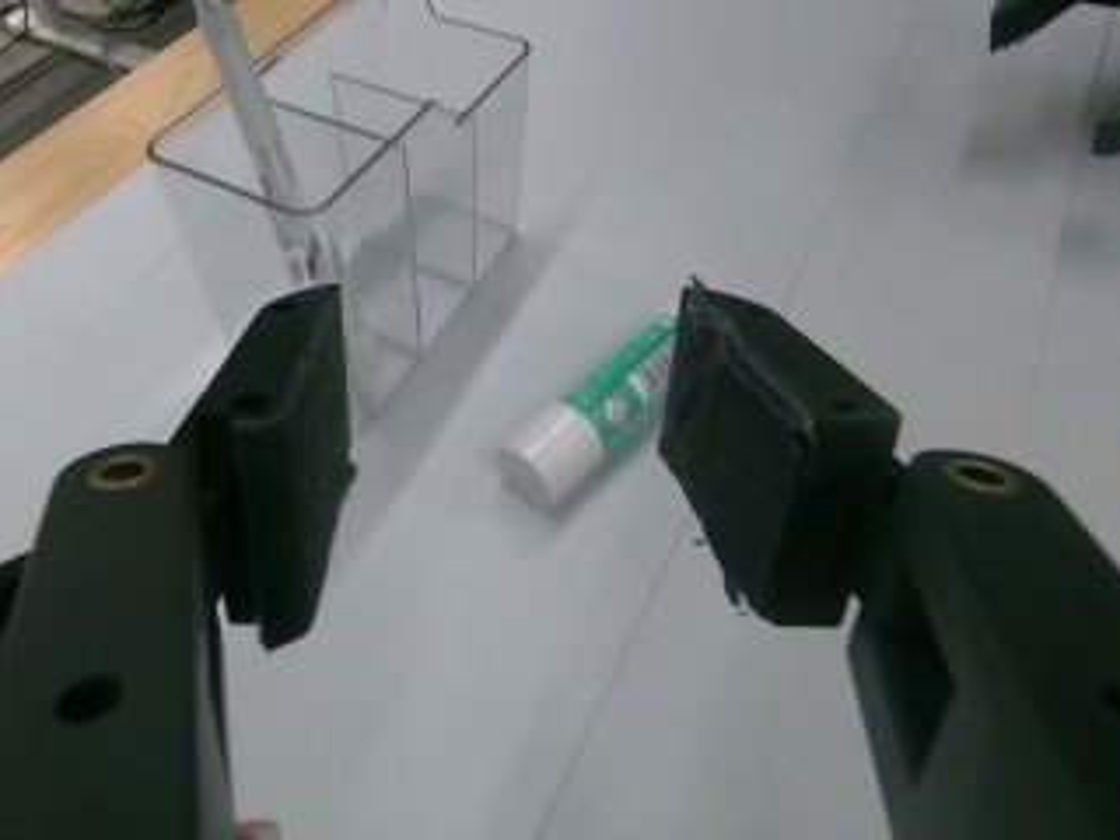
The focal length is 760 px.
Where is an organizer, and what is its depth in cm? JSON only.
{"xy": [390, 166], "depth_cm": 21.3}
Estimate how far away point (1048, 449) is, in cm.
26.4
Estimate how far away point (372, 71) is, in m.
0.285
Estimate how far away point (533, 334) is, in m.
0.301
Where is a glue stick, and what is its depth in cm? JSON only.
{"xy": [568, 435], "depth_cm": 24.4}
